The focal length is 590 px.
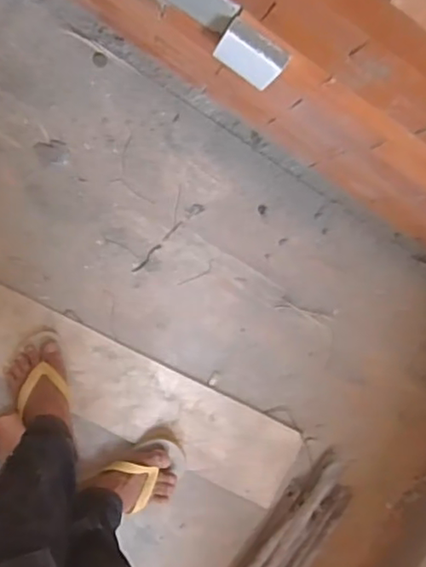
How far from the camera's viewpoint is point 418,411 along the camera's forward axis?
1228 millimetres

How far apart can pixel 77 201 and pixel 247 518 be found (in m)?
0.675

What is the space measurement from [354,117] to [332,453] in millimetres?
648

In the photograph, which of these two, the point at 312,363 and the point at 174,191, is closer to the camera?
the point at 174,191

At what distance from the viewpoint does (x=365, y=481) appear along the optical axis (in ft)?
3.996

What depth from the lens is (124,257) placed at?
3.532ft

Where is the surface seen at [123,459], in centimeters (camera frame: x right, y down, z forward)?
(-17.1, 32.6, 109.6)

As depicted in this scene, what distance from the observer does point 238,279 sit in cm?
111.9

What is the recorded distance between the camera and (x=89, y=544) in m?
0.921

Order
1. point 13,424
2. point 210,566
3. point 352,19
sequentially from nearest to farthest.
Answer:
point 352,19
point 13,424
point 210,566

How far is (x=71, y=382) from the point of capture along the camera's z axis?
3.492 ft

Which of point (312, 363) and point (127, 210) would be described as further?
point (312, 363)

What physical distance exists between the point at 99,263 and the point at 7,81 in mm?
366

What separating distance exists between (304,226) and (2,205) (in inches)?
21.82

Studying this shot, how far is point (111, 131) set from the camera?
1.072 meters

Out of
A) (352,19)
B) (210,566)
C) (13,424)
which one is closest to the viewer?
(352,19)

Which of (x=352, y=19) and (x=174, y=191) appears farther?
(x=174, y=191)

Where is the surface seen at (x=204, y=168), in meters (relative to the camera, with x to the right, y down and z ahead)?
(-0.020, -0.210, 1.090)

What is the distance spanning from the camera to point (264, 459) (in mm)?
1137

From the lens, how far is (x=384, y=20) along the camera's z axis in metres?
0.577

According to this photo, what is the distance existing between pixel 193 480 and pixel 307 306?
0.400 metres

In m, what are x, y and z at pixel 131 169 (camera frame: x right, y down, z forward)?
(-0.150, -0.205, 1.057)

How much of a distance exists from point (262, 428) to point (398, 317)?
336 millimetres
